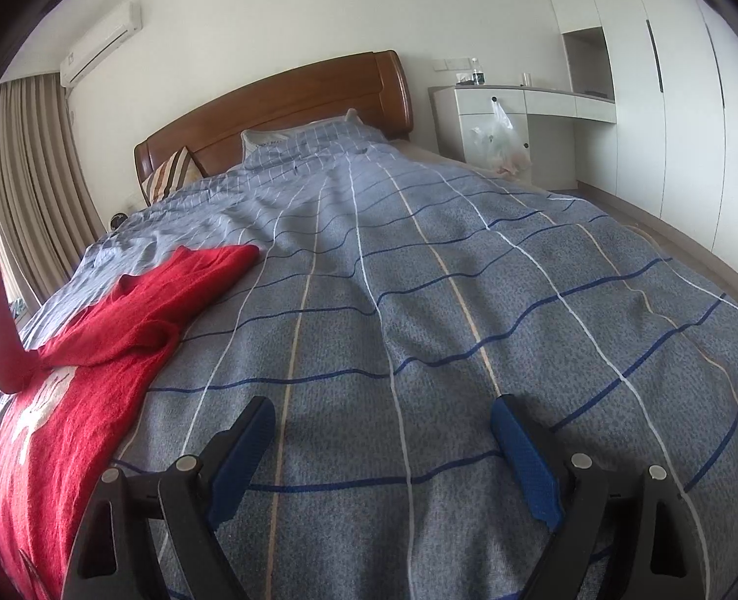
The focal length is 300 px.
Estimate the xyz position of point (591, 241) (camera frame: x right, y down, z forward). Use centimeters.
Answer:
(14.8, -4.2, 15.9)

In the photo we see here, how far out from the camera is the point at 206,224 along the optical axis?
1.641 feet

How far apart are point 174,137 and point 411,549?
7.074ft

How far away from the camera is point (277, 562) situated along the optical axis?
0.211 ft

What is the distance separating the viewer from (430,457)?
92mm

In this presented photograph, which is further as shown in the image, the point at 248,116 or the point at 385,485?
the point at 248,116

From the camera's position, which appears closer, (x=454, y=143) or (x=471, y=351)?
(x=471, y=351)

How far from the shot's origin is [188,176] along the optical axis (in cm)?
148.9

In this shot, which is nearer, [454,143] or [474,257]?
[474,257]

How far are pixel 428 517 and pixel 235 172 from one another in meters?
1.50

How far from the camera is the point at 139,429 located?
118mm

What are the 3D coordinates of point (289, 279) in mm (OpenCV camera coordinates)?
(-60, -16, 223)

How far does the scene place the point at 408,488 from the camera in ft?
0.28

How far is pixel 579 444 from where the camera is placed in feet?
0.24

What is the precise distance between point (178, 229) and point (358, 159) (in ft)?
1.63

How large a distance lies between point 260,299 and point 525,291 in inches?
6.75

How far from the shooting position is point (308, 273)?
0.23 m

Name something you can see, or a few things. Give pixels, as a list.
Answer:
- red sweater [83,353]
